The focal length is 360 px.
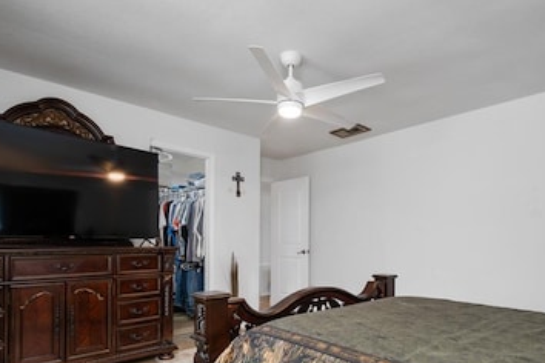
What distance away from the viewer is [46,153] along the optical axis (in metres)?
2.87

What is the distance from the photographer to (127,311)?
2789 millimetres

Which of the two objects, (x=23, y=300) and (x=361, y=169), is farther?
(x=361, y=169)

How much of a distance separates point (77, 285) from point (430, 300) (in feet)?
8.10

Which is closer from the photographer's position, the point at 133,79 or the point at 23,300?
the point at 23,300

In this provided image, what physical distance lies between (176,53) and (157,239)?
1673 millimetres

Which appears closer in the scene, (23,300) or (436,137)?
(23,300)

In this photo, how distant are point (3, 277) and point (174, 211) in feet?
9.05

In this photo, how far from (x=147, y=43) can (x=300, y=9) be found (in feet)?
3.57

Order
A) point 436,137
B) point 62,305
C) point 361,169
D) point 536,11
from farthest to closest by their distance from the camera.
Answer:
point 361,169, point 436,137, point 62,305, point 536,11

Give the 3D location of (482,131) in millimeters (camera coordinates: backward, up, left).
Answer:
(-3525, 462, -2105)

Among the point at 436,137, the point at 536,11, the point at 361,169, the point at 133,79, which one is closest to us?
the point at 536,11

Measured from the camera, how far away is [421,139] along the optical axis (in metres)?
4.04

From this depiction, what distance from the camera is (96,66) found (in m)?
2.96

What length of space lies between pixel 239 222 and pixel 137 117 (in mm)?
1555

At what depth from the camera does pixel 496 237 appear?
324cm

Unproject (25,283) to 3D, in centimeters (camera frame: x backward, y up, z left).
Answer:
(-241, -71, 164)

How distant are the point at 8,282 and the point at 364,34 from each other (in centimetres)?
279

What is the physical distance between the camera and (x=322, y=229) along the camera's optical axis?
16.5 feet

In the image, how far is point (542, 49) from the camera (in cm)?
252

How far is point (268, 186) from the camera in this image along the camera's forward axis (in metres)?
6.22

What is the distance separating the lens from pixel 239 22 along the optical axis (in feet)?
7.60

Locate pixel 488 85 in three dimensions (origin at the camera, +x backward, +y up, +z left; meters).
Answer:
(-3.06, 0.78, -1.84)
